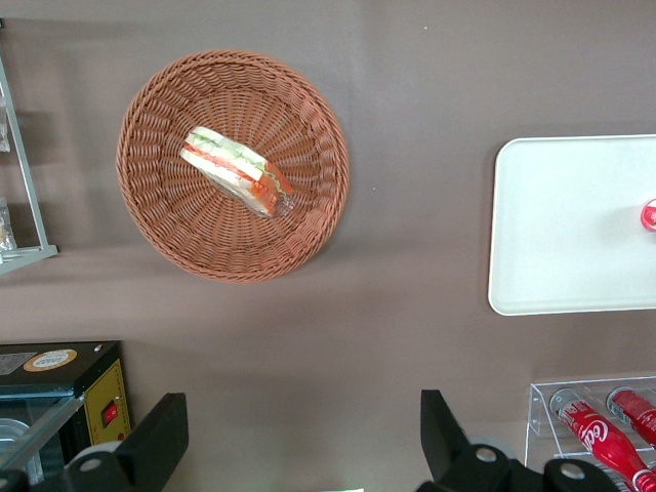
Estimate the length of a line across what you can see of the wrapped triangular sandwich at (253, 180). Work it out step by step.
Real size ≈ 16.4 cm
Edge pixels: (187, 135), (291, 207)
Size in the image = √((291 - 187)² + (207 - 135)²) = 126 px
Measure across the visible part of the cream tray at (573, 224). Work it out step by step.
Real size ≈ 26.5 cm
Edge pixels: (571, 137), (571, 312)
Size in the image = 312 - 137 = 175 px
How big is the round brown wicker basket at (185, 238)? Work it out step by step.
Real size ≈ 29.6 cm
Edge pixels: (116, 166), (349, 166)
Size in the image = 349 - 116 = 233 px
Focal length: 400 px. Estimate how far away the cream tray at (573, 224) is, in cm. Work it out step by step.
Distance = focal length · real size / size in the image = 400 · 26.5 / 175 = 60.6 cm
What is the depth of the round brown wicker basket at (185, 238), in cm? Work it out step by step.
Distance = focal length · real size / size in the image = 400 · 29.6 / 233 = 50.8 cm
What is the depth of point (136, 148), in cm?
51.1
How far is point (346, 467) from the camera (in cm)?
67.8
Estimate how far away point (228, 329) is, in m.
0.615
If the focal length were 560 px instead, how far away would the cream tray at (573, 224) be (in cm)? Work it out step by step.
Distance = focal length · real size / size in the image = 560 · 26.5 / 175 = 84.8 cm
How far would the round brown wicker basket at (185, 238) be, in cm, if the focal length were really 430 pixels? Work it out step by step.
Distance = focal length · real size / size in the image = 430 · 29.6 / 233 = 54.6 cm
